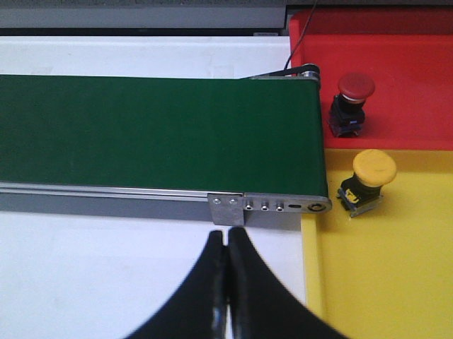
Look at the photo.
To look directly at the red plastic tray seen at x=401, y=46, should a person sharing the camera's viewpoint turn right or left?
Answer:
Right
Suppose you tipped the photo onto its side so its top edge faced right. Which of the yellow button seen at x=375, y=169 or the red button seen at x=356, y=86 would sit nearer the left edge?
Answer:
The yellow button
